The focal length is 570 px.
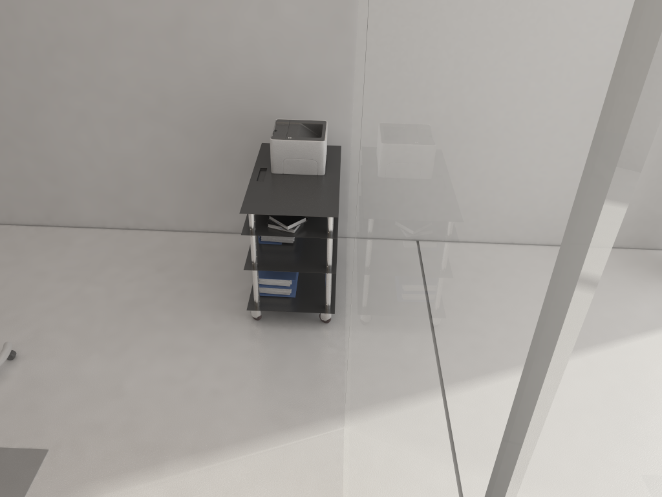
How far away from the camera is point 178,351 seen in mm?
3550

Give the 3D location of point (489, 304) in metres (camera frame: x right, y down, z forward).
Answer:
(0.07, 0.03, 0.27)

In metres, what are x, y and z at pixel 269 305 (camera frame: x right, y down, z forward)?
(-0.40, 0.37, 3.72)

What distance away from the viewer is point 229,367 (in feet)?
11.3

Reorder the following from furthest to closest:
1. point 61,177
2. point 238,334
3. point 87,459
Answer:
point 61,177, point 238,334, point 87,459

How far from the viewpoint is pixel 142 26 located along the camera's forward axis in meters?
3.78

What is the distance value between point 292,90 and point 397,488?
12.0ft

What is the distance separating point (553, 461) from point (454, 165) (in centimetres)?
22

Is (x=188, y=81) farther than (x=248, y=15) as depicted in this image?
Yes

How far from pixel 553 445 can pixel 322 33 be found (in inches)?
153

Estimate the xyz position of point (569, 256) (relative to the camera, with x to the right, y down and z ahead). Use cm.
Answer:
(8, 0, 19)

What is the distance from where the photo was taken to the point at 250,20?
374 cm

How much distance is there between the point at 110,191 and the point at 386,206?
4.06 meters

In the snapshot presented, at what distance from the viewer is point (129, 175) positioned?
173 inches

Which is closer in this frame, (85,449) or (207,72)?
(85,449)

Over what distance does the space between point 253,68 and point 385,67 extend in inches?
123

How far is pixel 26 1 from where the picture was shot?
12.2 feet

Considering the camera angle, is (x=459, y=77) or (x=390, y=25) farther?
(x=390, y=25)

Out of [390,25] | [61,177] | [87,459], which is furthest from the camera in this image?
[61,177]

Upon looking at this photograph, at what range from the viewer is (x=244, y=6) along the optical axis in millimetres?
3689

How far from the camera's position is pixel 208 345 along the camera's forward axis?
3.60 meters

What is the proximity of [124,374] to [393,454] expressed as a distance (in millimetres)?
3064

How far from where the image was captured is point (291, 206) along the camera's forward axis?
11.0 feet
